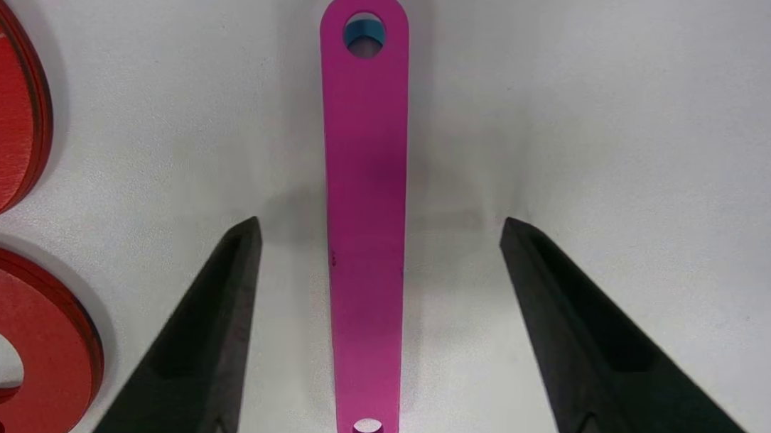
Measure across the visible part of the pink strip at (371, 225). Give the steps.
Real size: about 2.0 cm
Endpoints: (327, 225), (405, 225)
Size in the image = 405 - 327 = 78 px
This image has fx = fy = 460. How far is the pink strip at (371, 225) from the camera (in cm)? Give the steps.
Depth = focal length * real size / size in the image = 460 * 2.0 / 78 = 11.8 cm
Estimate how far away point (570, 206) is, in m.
0.128
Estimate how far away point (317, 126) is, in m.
0.119
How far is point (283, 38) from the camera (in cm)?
11.0
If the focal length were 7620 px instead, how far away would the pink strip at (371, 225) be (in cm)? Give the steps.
Depth = focal length * real size / size in the image = 7620 * 2.0 / 78 = 195.4 cm
